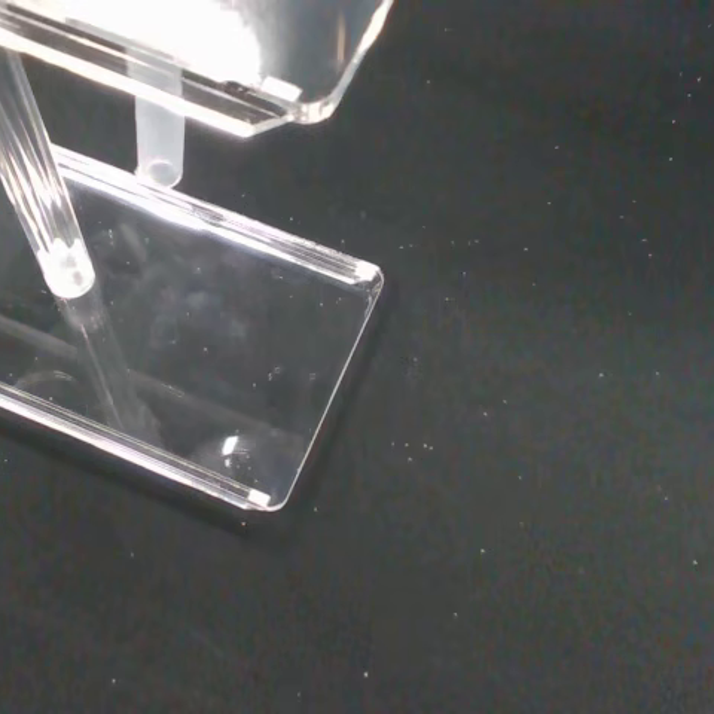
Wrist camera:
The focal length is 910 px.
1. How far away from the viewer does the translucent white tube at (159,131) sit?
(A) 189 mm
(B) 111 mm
A
